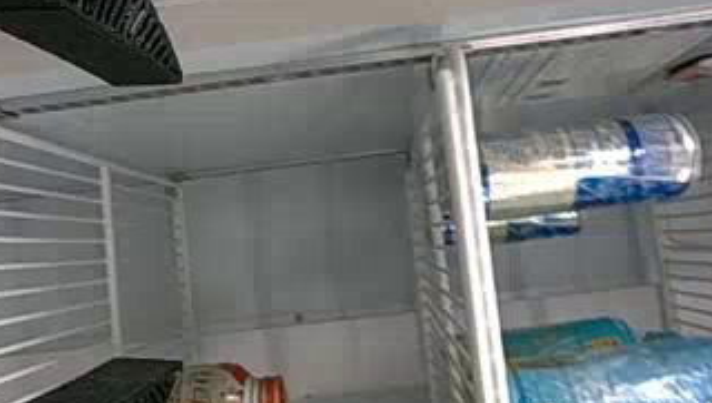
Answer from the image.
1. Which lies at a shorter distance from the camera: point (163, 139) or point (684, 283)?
point (163, 139)
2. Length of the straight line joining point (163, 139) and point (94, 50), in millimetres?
270 millimetres
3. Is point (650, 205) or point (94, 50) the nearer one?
point (94, 50)
